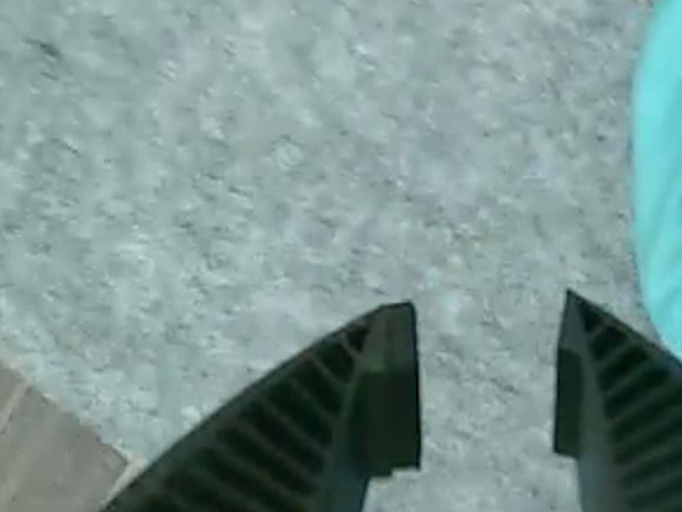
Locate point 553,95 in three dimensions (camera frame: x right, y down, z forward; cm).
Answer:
(4.7, -3.6, 23.0)

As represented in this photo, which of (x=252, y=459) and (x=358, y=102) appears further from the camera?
(x=358, y=102)

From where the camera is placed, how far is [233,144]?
25.7cm

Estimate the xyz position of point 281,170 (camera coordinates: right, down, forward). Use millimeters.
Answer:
(-14, -20, 255)

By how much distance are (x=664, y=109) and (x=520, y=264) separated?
0.05 meters

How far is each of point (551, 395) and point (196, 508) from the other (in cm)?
15.8

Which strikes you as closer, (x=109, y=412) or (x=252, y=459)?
(x=252, y=459)

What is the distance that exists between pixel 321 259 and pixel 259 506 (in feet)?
0.51

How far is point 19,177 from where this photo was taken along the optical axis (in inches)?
10.91

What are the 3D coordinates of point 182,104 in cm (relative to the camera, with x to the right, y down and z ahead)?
(-3.8, -3.7, 25.9)

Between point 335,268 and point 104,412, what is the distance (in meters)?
0.07

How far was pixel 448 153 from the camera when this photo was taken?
241mm

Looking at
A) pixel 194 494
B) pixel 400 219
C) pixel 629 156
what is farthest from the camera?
pixel 400 219

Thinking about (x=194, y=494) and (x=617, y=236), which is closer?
(x=194, y=494)

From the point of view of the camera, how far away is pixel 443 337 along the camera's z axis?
0.820ft

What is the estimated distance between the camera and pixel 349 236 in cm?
25.3

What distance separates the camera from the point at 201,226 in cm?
26.4

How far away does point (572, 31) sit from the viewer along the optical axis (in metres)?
0.23

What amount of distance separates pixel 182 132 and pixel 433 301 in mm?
73

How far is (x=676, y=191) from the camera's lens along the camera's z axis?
0.21 metres

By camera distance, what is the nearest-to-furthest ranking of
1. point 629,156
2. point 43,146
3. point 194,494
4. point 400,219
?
point 194,494 < point 629,156 < point 400,219 < point 43,146

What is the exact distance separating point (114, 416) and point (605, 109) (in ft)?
0.48

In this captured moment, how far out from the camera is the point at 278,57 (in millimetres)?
249
